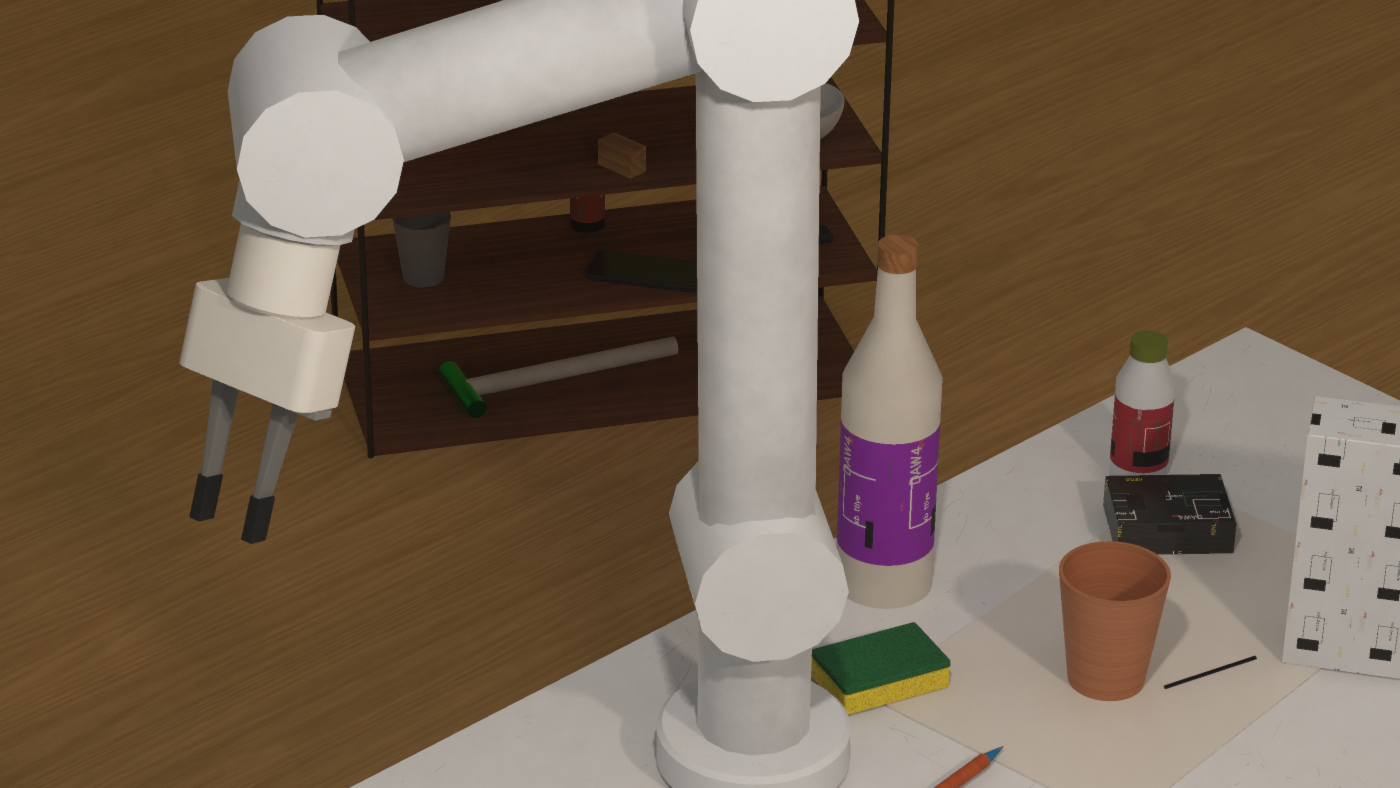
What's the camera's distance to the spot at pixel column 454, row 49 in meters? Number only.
2.31

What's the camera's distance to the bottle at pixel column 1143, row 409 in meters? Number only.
2.91

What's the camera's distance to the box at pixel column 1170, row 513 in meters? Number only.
2.86

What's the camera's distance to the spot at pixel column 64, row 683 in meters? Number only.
4.20

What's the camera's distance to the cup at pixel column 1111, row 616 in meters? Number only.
2.64

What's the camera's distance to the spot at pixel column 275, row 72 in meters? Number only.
2.34

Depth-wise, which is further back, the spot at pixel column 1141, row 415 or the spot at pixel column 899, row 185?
spot at pixel column 899, row 185

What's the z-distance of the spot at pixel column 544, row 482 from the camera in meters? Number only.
4.59

